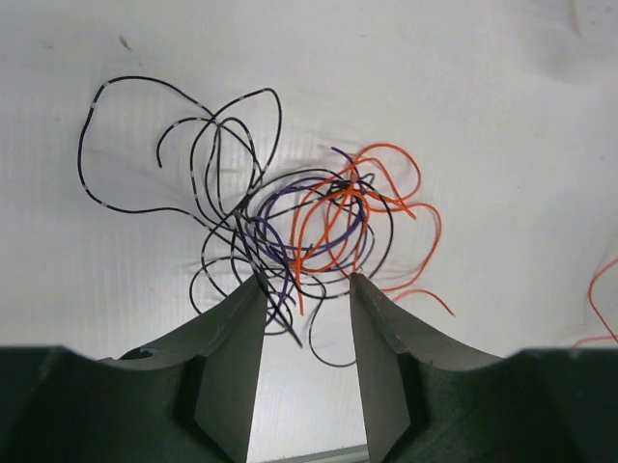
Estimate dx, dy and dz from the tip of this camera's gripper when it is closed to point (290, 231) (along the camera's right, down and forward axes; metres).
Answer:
(-0.004, -0.023, 0.093)

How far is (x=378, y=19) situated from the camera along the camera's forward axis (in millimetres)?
227

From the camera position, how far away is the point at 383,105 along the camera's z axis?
0.24 m

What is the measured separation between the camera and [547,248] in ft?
1.05

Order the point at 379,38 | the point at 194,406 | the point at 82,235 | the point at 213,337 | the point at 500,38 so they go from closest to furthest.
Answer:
the point at 194,406 → the point at 213,337 → the point at 82,235 → the point at 379,38 → the point at 500,38

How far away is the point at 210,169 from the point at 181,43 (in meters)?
0.07

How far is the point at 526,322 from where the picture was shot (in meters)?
0.34

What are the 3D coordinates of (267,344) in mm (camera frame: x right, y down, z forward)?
(-21, 72, 257)

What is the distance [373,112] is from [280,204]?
8.6 cm

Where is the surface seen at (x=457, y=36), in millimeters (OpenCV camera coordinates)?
(108, -138, 246)

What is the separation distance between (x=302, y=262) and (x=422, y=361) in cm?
18.9

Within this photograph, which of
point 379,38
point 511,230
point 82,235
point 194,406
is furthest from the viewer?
point 511,230

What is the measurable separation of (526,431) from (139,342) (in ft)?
0.76

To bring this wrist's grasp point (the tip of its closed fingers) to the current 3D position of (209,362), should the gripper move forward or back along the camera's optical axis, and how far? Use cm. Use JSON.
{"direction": "back", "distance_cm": 8.1}

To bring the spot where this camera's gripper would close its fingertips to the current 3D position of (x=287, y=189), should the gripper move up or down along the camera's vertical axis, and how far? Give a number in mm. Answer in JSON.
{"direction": "up", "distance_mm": 49}

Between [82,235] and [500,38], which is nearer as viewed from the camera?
[82,235]

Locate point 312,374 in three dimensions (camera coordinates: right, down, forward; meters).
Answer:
(0.010, 0.099, 0.275)

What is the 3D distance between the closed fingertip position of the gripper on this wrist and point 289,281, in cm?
10.1

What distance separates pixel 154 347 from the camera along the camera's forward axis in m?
0.08

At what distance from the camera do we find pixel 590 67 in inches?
11.26

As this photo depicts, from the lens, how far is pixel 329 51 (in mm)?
223

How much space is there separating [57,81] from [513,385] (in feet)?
0.74

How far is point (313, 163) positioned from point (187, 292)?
112 mm

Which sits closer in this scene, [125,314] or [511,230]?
[125,314]

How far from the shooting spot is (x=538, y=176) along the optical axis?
0.981ft

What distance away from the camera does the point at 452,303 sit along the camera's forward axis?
30.1 cm
